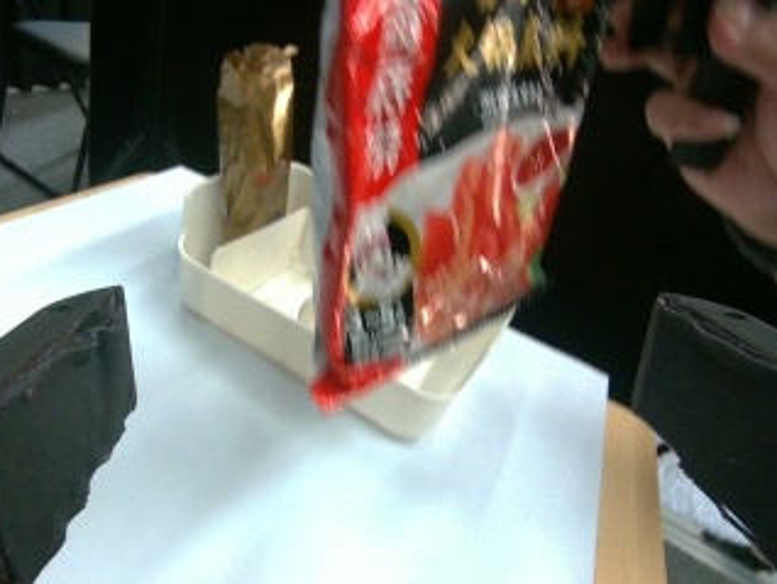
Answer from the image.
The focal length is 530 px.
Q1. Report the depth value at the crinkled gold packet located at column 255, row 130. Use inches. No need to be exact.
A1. About 15 in

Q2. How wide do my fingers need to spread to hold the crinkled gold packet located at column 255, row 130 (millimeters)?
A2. About 54 mm

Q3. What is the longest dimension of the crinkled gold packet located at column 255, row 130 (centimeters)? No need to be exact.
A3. About 13 cm

